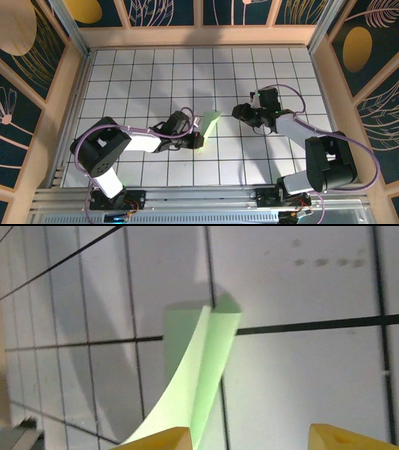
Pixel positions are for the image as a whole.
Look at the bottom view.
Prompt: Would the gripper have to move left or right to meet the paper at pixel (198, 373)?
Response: left

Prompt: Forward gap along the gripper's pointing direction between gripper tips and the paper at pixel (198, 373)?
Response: 10.0 cm

